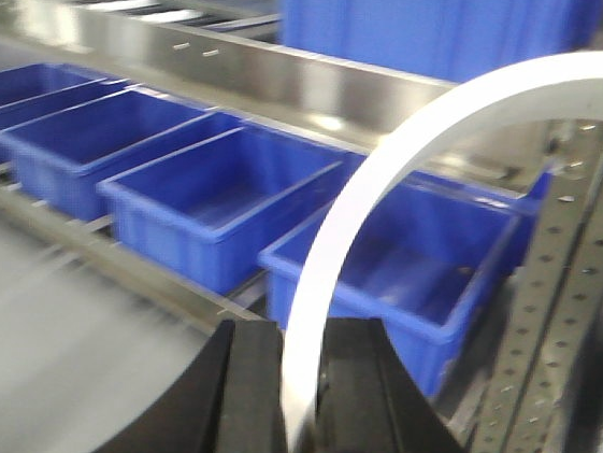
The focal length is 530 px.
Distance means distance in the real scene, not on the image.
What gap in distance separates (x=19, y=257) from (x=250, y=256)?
1550 mm

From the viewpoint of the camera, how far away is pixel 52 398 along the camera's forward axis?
1.68 meters

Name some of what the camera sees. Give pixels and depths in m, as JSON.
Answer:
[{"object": "blue bin", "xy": [412, 282], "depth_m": 1.176}, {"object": "white curved PVC pipe", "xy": [325, 258], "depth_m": 0.117}]

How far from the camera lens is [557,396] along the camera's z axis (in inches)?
33.18

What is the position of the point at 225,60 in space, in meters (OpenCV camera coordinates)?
(-0.107, -0.232, 0.732)

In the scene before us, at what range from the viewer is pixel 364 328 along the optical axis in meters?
0.11

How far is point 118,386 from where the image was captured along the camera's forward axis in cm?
170.7

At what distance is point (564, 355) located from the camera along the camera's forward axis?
2.917ft

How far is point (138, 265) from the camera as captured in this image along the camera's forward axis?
1.24 m

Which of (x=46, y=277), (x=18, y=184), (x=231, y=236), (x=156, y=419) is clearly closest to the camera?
(x=156, y=419)

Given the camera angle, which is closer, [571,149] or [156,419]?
[156,419]

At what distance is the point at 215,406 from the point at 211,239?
1010 mm

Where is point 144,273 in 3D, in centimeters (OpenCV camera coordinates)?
(-36.6, 11.0, 124.0)

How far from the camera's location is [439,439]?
7.7 cm

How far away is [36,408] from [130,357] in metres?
0.31

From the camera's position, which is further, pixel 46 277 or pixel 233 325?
pixel 46 277

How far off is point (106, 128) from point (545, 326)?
1331mm

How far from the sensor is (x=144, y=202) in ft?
3.71
